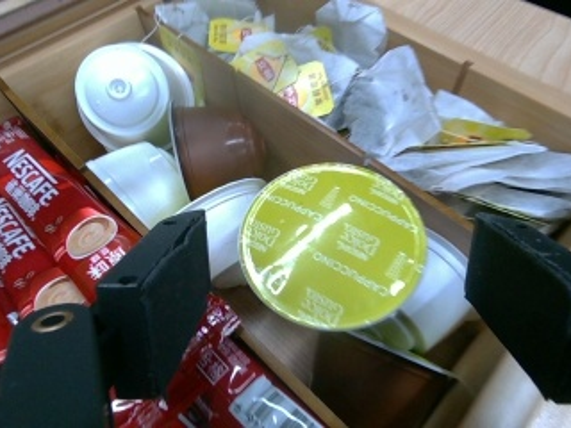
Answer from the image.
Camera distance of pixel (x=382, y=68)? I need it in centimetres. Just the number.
16.9
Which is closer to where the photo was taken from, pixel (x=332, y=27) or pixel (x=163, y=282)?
pixel (x=163, y=282)
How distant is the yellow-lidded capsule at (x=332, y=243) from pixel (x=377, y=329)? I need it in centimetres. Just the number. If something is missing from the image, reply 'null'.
3.8
